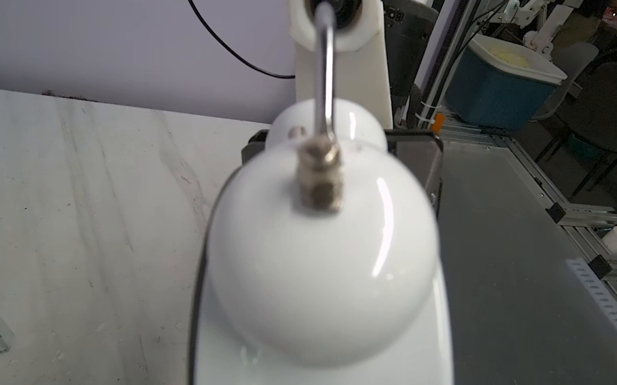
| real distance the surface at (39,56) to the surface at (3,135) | 16 cm |
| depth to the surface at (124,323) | 36 cm |
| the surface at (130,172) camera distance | 52 cm |
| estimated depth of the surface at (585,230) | 63 cm |
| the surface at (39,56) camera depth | 61 cm |
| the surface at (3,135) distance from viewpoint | 52 cm |
